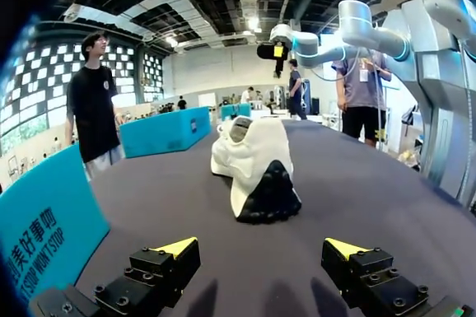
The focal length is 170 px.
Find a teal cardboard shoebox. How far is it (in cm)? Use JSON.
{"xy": [229, 109], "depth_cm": 163.4}
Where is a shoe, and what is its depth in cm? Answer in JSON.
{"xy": [251, 155], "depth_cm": 19.0}
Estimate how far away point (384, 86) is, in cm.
155.2
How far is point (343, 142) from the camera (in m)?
0.577
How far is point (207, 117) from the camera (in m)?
0.793
